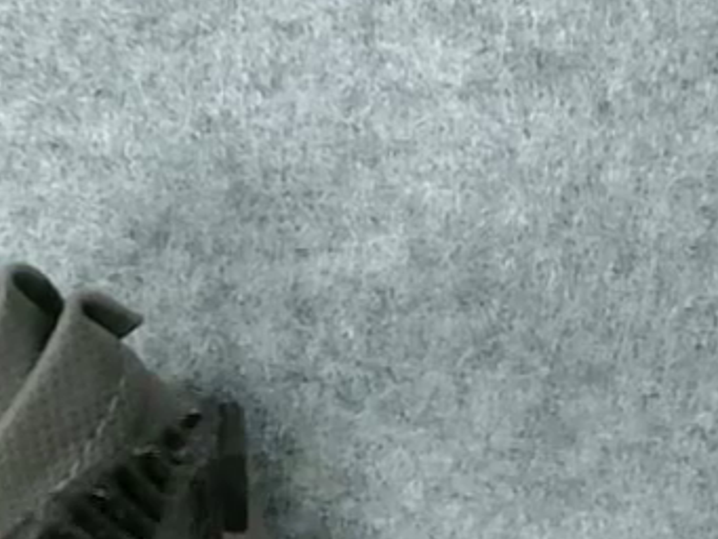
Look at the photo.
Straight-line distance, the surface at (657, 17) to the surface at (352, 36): 0.052 m.
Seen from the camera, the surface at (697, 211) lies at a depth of 0.166 m.
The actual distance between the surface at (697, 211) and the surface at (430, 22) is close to 0.055 m.
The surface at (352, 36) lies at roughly 0.164 m from the camera.
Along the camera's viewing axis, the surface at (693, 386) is 0.164 m out.
